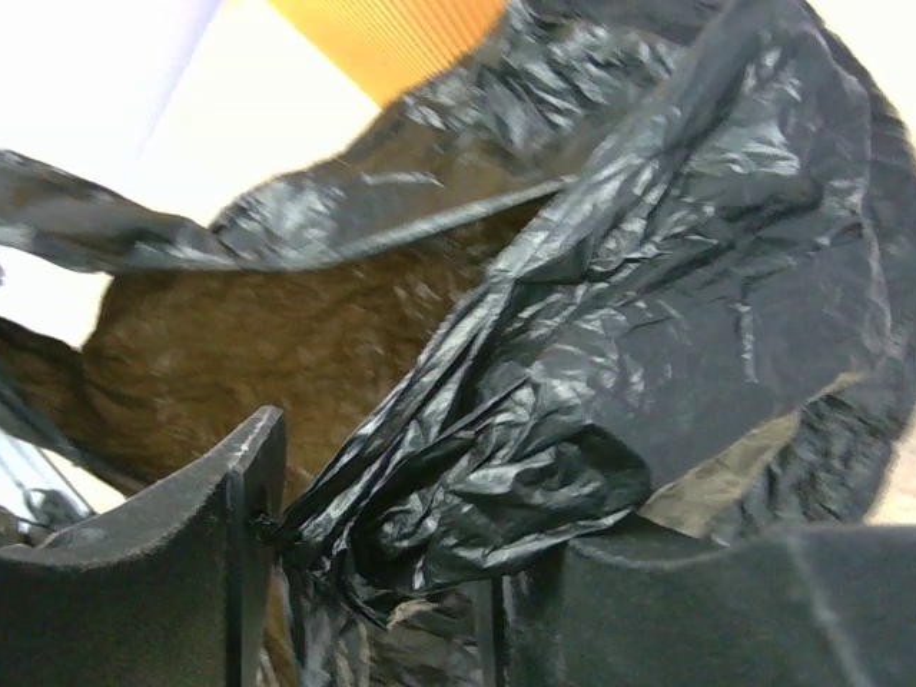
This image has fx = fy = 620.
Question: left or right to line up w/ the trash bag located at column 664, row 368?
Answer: right

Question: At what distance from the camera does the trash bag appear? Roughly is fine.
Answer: 95 millimeters

